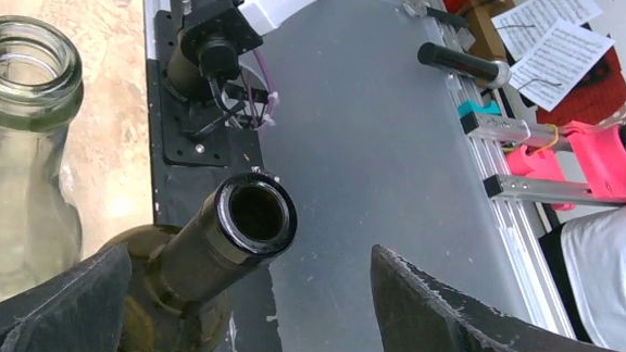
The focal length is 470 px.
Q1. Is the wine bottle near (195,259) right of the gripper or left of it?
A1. Left

